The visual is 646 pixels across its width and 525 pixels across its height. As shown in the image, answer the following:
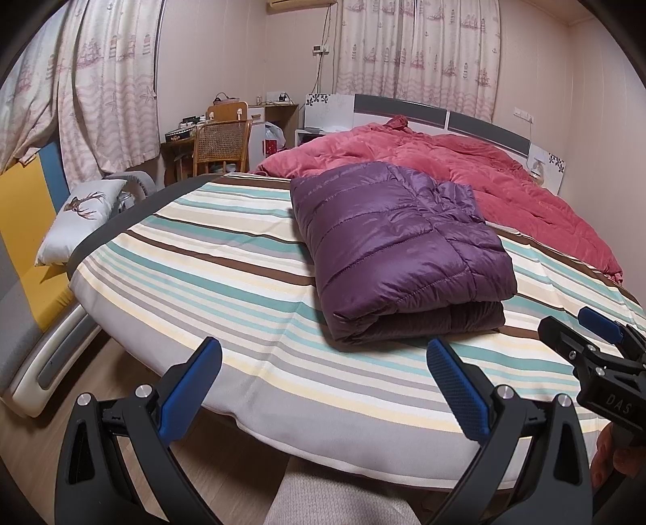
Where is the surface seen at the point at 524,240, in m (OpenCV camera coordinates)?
(0.546, -0.075, 0.505)

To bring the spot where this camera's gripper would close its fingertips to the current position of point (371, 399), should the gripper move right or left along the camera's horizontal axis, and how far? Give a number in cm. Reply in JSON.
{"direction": "right", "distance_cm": 5.0}

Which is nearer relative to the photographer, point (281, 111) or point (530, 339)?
point (530, 339)

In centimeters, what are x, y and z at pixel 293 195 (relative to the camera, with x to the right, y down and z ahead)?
(-5.5, -14.6, 48.4)

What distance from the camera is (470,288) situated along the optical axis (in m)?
0.231

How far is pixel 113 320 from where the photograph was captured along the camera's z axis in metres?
0.289

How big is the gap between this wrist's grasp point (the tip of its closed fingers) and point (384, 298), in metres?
0.122

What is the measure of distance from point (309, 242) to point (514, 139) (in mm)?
2555

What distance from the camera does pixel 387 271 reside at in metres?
0.243

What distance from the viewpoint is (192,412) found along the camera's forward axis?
7.1 cm

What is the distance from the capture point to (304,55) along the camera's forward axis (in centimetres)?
191.0

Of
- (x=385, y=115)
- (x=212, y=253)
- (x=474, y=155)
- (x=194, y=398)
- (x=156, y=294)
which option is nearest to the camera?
(x=194, y=398)

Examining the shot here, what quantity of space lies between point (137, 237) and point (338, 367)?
20.61 inches

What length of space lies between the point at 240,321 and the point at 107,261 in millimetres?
379

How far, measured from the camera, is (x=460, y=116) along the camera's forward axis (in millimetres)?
1741

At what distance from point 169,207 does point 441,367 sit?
70.0 cm

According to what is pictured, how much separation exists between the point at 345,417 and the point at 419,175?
37.8 centimetres

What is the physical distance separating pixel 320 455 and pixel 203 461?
68.4cm

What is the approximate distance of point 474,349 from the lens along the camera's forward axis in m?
0.264

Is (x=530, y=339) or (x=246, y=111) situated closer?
(x=530, y=339)

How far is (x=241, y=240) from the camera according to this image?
0.450 m

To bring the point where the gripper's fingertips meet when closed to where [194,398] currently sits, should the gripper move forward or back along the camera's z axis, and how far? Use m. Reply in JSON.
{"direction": "back", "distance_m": 0.056}

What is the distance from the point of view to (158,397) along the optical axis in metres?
0.060

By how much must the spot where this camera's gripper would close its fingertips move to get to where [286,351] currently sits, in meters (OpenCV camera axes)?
(-0.039, 0.059, 0.138)

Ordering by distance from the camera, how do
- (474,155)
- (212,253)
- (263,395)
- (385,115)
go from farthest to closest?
(385,115) → (474,155) → (212,253) → (263,395)

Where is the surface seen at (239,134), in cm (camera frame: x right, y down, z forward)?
(-49.3, -80.6, 129.7)

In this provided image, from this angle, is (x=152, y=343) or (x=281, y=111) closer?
(x=152, y=343)
